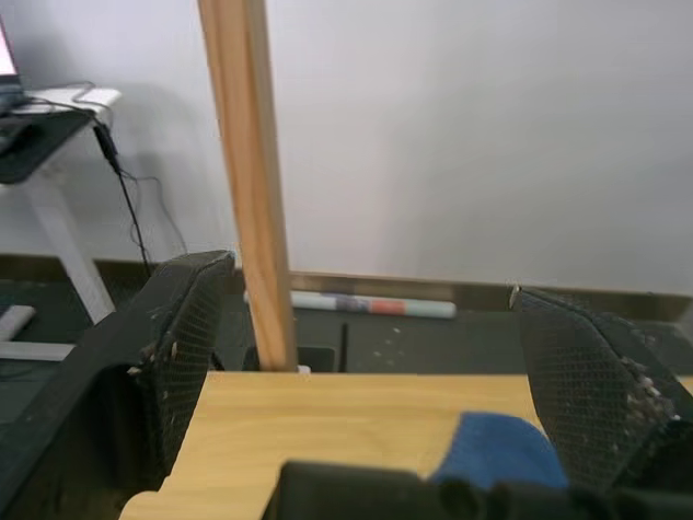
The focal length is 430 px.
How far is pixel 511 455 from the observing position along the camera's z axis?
0.849ft

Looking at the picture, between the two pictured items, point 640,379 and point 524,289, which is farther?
point 524,289

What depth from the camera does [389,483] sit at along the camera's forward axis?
0.173ft

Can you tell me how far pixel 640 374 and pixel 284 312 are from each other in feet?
1.02

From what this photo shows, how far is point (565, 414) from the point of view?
0.08 m

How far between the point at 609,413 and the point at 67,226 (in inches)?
37.36

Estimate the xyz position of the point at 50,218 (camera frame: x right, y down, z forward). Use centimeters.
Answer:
(-56.5, -7.9, 81.5)

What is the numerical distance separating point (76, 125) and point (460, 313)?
3.326 ft

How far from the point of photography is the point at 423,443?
0.28 m

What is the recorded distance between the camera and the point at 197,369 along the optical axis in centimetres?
7.9

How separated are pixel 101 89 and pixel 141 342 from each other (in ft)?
3.41

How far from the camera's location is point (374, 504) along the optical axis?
5.0 centimetres

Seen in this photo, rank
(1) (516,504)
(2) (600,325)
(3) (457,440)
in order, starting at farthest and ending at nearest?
(3) (457,440) → (2) (600,325) → (1) (516,504)

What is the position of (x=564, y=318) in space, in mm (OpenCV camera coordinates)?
(43, 11, 84)

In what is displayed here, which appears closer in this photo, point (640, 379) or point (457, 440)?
point (640, 379)

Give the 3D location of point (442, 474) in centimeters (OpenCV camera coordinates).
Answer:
(5.7, 12.7, 25.4)

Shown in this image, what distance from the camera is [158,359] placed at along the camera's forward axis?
6.2 centimetres

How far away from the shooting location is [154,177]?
103.0 cm

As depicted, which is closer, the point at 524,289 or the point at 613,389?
the point at 613,389

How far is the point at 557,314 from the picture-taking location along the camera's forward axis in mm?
87

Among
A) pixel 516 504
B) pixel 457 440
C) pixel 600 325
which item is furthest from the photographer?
pixel 457 440

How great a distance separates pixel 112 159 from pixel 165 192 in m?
0.18

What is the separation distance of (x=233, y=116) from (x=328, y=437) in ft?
0.70
